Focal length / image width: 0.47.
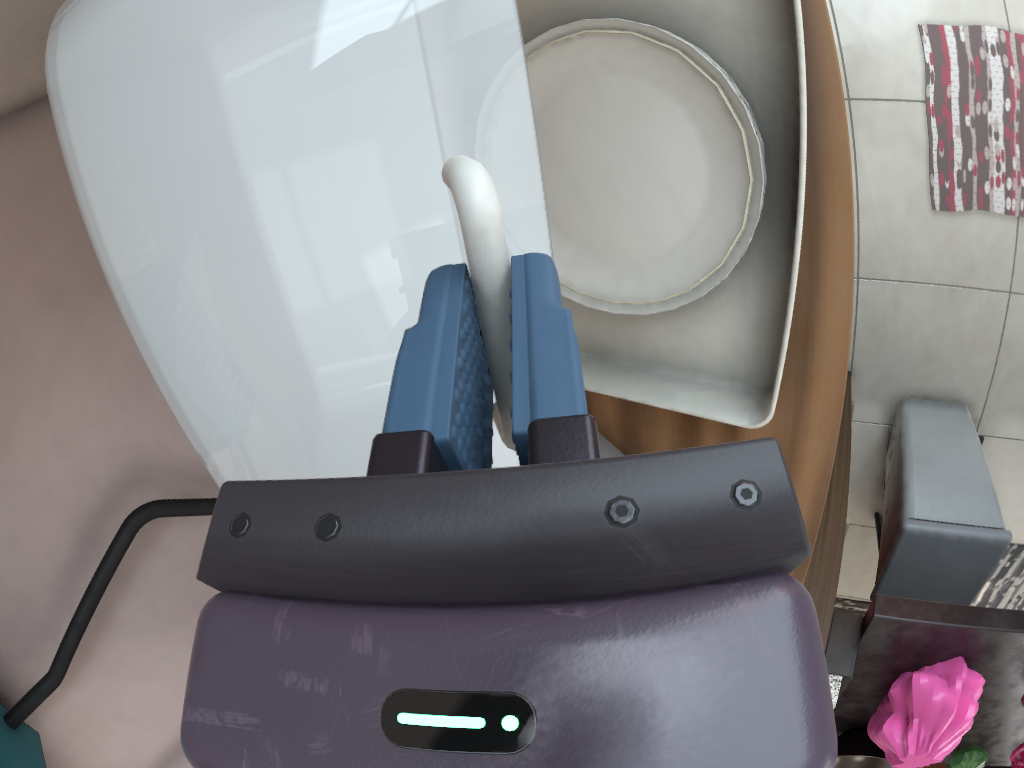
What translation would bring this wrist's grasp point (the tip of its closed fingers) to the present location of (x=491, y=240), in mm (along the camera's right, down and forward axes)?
(-2, -13, -24)

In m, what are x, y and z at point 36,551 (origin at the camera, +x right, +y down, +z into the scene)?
(-0.402, 0.141, 0.245)

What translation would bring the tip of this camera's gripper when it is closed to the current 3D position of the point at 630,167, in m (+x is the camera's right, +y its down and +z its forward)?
(0.082, -0.125, 0.162)

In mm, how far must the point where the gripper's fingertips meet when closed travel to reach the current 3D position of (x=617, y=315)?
286

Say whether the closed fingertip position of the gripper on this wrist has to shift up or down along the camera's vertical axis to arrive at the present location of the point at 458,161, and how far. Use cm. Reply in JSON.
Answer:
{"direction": "up", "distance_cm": 3.5}

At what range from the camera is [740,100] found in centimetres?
21.7

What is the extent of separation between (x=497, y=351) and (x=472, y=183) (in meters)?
0.042

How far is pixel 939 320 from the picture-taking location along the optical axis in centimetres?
80.6

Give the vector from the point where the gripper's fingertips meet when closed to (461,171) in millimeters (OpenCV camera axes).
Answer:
(-9, -30, -26)

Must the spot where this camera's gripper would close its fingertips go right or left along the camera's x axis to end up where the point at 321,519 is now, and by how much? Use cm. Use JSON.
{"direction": "left", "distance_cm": 2.6}

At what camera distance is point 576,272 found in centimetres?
35.7

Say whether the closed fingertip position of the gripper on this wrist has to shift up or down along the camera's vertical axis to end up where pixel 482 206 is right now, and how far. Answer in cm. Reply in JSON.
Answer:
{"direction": "up", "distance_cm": 2.0}

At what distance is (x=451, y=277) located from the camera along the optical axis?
11.3 cm

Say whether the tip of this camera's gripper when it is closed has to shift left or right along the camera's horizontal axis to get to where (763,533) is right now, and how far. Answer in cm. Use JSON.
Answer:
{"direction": "right", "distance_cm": 3.6}

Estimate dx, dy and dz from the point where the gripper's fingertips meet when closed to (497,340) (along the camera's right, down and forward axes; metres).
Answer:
(-0.001, 0.008, -0.010)

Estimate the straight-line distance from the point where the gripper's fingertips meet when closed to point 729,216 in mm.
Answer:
214

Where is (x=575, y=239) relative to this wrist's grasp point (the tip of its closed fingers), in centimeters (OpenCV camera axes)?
(5.1, -8.9, 21.8)

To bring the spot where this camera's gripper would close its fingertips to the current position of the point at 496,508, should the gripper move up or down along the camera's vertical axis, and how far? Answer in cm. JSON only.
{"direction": "down", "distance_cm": 3.7}
